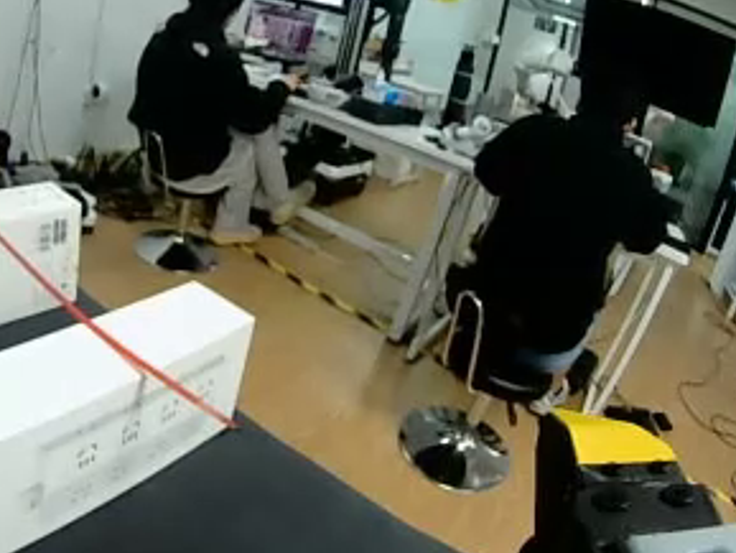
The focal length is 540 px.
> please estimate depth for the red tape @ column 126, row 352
~290 millimetres.
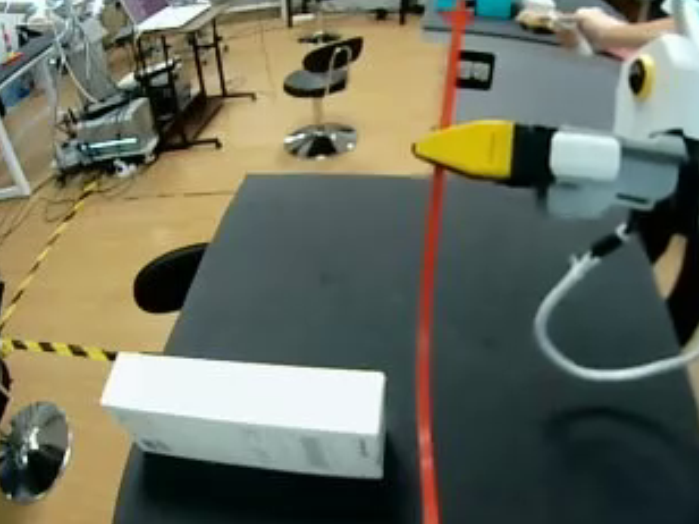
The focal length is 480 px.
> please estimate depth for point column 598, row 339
~557 millimetres.
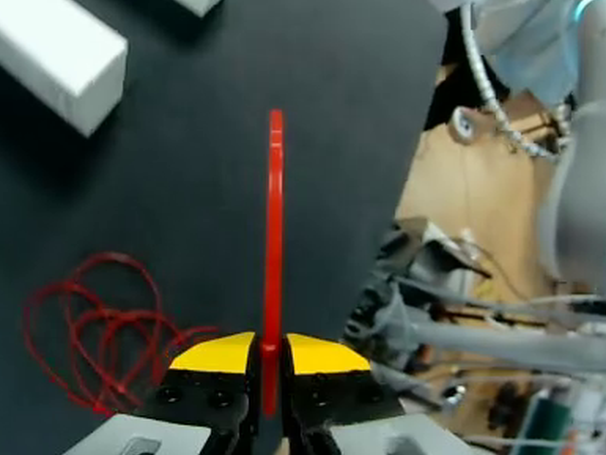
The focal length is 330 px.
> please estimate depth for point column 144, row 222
~315 millimetres.
